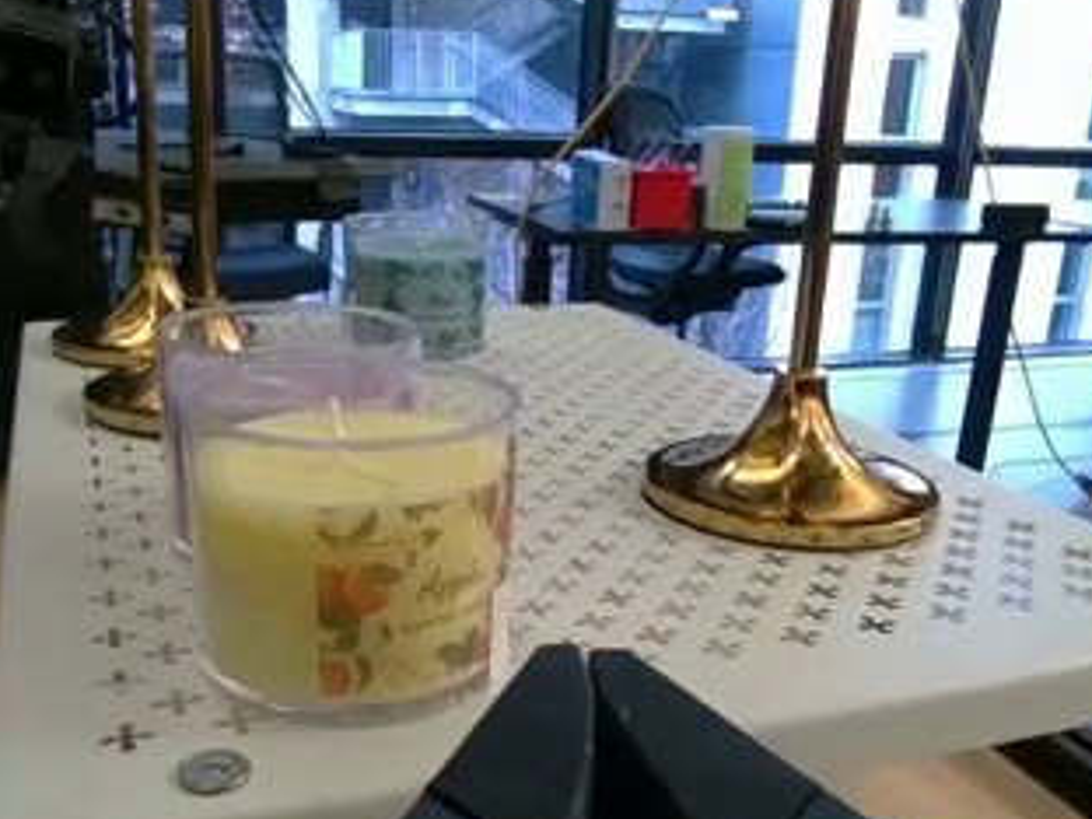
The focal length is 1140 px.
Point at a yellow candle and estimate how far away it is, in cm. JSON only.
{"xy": [351, 540], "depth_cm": 15.6}
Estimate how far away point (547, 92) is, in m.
3.909
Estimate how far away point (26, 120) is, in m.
0.540
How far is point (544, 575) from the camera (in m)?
0.220
